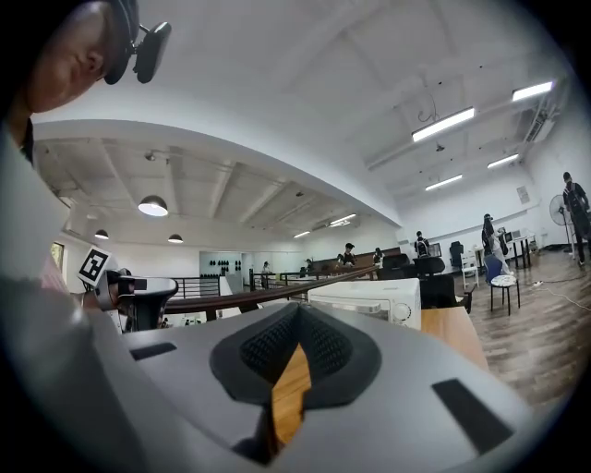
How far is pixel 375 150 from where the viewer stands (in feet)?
8.555

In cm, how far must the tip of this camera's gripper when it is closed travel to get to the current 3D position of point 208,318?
84.1

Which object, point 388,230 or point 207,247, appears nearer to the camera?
point 388,230

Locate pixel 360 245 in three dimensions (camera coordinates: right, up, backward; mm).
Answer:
(2466, -381, -5311)

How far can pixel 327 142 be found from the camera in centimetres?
198.0

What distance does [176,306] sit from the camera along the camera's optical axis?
0.565 meters

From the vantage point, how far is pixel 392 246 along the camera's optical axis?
4460 millimetres

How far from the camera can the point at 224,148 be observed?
967mm

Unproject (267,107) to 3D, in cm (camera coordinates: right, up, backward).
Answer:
(-37.6, 153.0, -130.0)

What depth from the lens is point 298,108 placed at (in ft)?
5.654

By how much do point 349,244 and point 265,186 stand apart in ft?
9.408

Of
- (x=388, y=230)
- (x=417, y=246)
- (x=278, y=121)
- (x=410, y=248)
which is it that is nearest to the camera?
(x=278, y=121)

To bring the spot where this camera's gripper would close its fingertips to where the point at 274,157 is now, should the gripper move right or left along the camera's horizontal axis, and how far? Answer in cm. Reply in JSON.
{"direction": "left", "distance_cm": 21.4}

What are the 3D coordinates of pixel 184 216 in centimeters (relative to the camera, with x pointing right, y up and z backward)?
(-481.6, 80.4, -488.7)

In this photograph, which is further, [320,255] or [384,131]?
[320,255]

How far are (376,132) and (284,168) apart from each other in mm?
2293

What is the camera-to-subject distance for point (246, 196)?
4292 mm

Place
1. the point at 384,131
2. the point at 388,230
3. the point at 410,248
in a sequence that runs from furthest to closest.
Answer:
1. the point at 388,230
2. the point at 410,248
3. the point at 384,131

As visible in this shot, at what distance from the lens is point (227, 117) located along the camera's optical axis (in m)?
0.943

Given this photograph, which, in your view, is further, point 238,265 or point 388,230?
point 238,265

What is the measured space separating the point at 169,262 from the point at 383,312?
22.352 feet

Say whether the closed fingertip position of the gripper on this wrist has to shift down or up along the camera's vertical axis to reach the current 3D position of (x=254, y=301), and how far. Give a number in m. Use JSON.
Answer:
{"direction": "down", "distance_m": 0.385}

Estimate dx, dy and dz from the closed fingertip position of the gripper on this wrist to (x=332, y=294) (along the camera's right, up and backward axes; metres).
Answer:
(0.134, -0.165, -0.383)

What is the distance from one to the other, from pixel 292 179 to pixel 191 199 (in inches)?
167.82

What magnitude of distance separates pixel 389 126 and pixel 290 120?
198.8 centimetres

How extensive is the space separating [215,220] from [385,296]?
6.747 meters

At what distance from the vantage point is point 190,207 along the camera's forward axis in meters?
4.367
